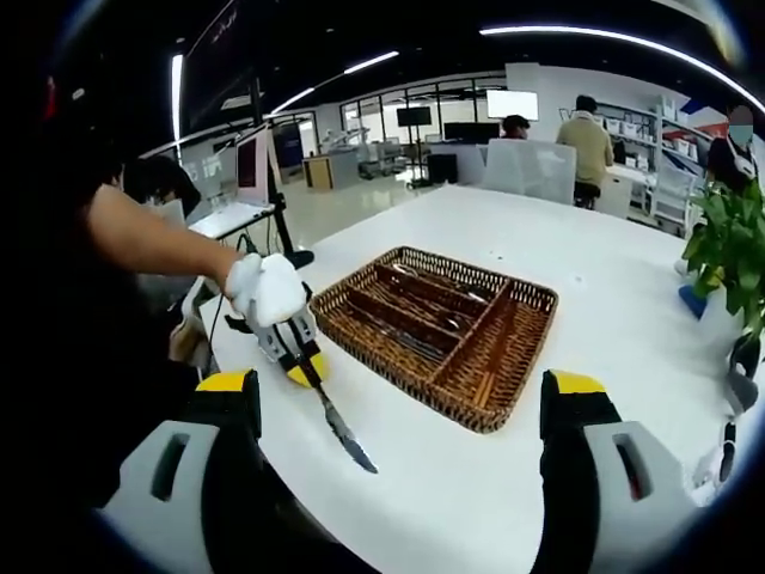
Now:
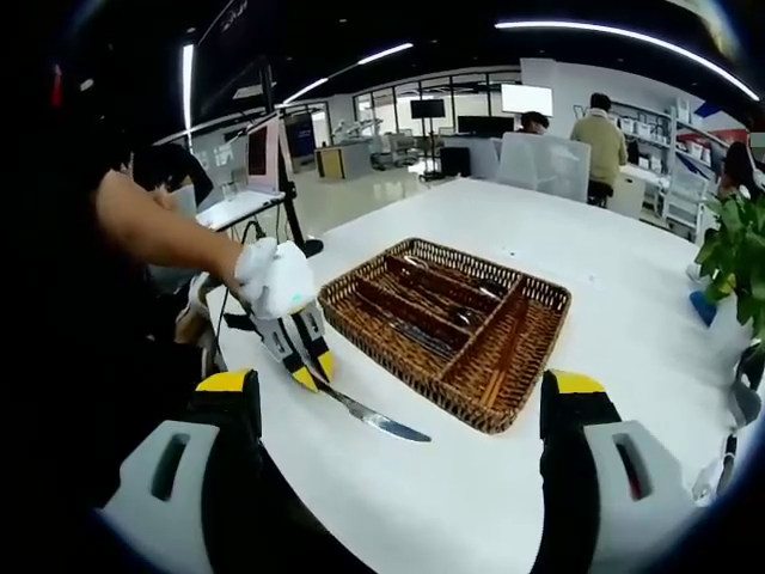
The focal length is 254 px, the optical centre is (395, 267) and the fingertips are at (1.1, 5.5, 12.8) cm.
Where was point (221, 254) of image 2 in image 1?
[218, 262]
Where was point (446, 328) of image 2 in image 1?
[436, 333]
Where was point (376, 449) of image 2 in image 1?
[371, 451]
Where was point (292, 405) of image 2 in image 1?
[288, 409]
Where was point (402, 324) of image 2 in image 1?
[393, 331]
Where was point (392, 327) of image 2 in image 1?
[384, 334]
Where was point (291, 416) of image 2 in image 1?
[289, 420]
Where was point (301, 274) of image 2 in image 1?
[295, 285]
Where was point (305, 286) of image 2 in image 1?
[299, 296]
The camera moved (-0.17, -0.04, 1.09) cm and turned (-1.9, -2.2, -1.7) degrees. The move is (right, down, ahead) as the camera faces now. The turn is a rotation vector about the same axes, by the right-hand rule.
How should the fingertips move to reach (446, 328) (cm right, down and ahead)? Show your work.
In image 1: (436, 333)
Lens distortion: small
Corrected for the turn = (436, 333) rotated by (1.9, 2.2, 1.7) degrees = (444, 326)
Disparity in x = 444 − 446 = -2 px, too small to triangulate
Estimated depth ≈ 33.5 cm
Right of the camera ≈ 6.9 cm
Down from the camera ≈ 8.4 cm
Offset = (right, down, depth) − fingertips = (6.9, 8.4, 33.5) − (1.1, 5.5, 12.8) = (5.8, 2.9, 20.7) cm
Between the fingers? no
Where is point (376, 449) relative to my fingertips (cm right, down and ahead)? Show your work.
In image 1: (371, 451)
Lens distortion: too large to triangulate
Estimated depth ≈ 22.9 cm
Right of the camera ≈ -2.2 cm
Down from the camera ≈ 20.5 cm
Offset = (right, down, depth) − fingertips = (-2.2, 20.5, 22.9) − (1.1, 5.5, 12.8) = (-3.3, 15.0, 10.1) cm
Between the fingers? no
